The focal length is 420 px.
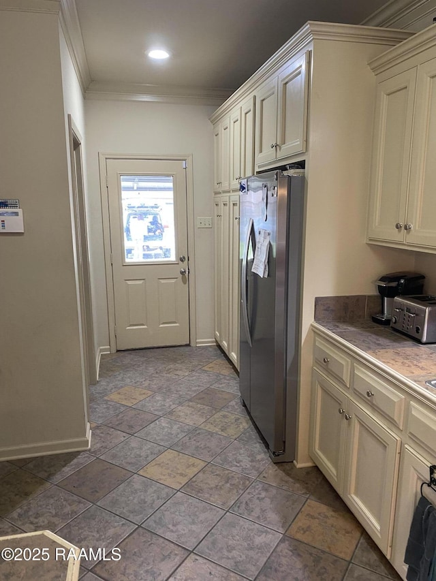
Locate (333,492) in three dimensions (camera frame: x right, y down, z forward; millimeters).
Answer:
(615, 1078, 2246)

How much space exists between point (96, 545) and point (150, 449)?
0.79m

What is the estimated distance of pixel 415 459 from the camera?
153cm

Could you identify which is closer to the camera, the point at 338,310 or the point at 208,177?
the point at 338,310

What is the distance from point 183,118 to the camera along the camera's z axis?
4.20 meters

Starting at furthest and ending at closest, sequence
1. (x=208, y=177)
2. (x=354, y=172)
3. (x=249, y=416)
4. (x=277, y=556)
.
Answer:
(x=208, y=177) → (x=249, y=416) → (x=354, y=172) → (x=277, y=556)

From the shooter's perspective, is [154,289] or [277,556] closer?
[277,556]

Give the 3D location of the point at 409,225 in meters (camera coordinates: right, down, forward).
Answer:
(0.89, -0.30, 1.95)

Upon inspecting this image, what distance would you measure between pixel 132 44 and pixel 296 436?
290 cm

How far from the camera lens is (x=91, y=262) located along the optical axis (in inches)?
162

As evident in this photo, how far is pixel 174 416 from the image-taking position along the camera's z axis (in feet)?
10.2

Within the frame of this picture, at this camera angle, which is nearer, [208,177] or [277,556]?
[277,556]

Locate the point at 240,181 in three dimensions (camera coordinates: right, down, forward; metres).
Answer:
(0.16, -0.75, 2.90)

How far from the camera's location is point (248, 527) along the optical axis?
2.01 metres

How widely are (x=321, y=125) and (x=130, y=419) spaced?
232 cm

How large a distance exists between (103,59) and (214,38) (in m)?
0.99

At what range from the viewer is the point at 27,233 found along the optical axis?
2383mm

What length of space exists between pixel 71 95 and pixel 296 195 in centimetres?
165

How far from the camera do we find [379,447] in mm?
1765

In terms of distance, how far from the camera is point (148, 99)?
407 centimetres

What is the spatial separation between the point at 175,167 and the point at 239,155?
111 cm

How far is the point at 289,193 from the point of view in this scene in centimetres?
219

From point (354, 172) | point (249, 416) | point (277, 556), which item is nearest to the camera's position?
point (277, 556)
